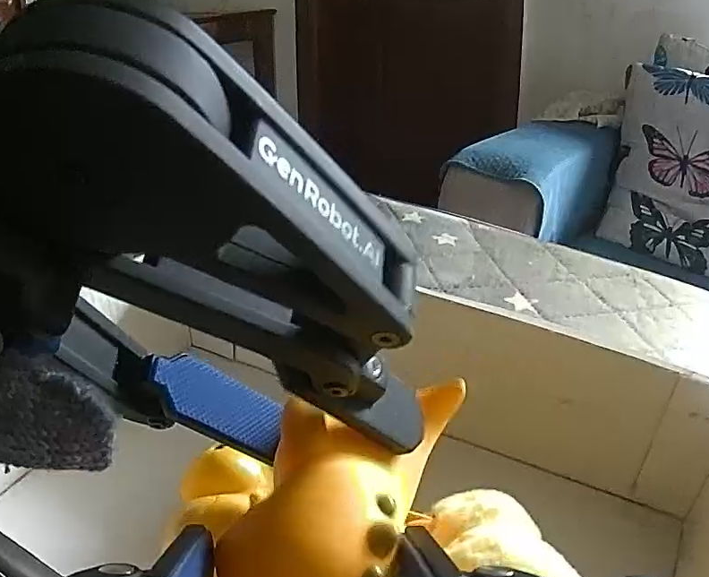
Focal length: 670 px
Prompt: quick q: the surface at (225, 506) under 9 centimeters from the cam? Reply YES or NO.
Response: NO

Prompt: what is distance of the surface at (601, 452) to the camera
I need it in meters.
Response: About 0.265 meters

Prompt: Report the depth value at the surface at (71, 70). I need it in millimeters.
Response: About 74 millimeters

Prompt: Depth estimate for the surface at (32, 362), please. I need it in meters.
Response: About 0.110 meters

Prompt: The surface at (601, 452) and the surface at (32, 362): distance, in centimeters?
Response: About 23.3 centimeters

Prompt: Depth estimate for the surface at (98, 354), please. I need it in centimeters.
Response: About 16.1 centimeters

